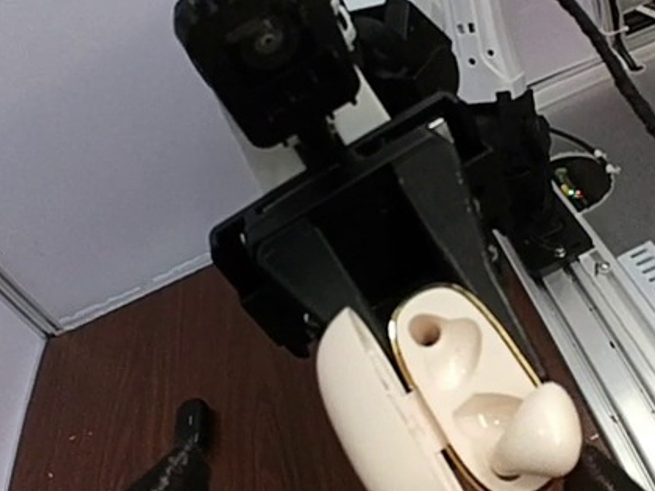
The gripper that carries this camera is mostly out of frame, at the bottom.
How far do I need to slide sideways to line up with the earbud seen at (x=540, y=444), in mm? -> right: 28 millimetres
